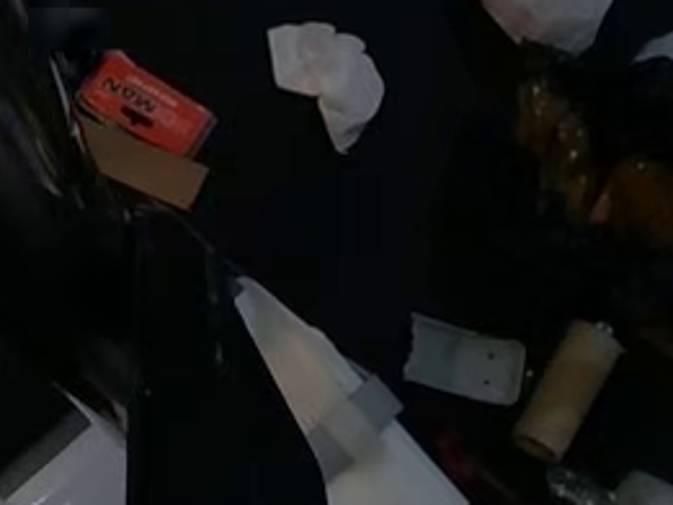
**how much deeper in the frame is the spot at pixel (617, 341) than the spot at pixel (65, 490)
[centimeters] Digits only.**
9.3

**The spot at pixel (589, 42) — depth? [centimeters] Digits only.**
66.3

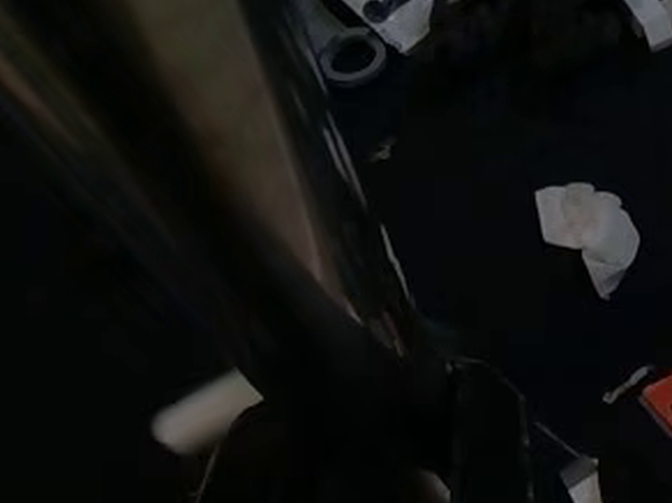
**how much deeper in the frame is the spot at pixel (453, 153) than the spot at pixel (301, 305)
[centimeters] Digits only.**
61.3

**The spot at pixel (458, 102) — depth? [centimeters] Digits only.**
70.1

